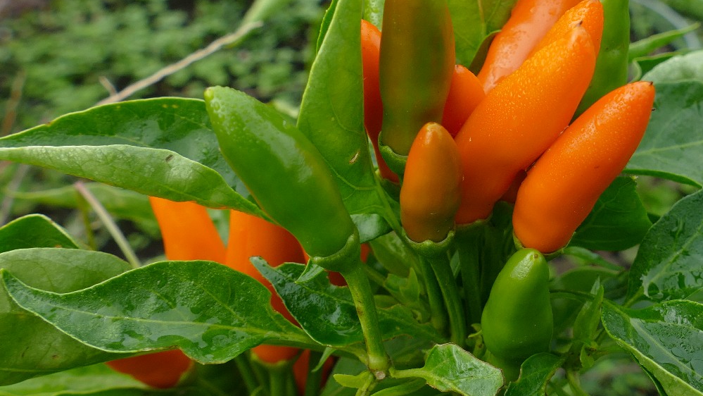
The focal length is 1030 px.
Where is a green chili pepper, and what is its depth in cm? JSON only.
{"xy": [414, 56], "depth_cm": 23.8}
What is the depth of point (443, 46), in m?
0.242
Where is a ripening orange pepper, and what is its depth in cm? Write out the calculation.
Location: (521, 120)
Endpoints: (456, 222), (587, 32)
Size in pixels = √((587 - 456)² + (222 - 32)²) = 231 px
Physical size ≈ 5.4 cm
Depth = focal length × physical size / size in pixels = 1030 × 5.4 / 231 = 24.1 cm
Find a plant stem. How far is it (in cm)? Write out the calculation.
Location: (368, 320)
Endpoints: (355, 265), (383, 378)
Size in pixels = √((383 - 355)² + (378 - 265)²) = 116 px
Physical size ≈ 2.9 cm
Depth = focal length × physical size / size in pixels = 1030 × 2.9 / 116 = 25.8 cm
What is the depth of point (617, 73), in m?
0.265
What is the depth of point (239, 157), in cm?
22.5
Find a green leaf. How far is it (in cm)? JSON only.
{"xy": [341, 99], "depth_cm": 24.0}
